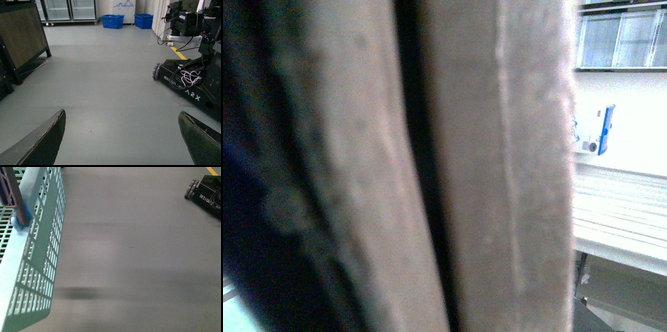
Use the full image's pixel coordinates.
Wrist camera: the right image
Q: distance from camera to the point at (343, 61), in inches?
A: 2.3
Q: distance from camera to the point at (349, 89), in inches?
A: 2.4
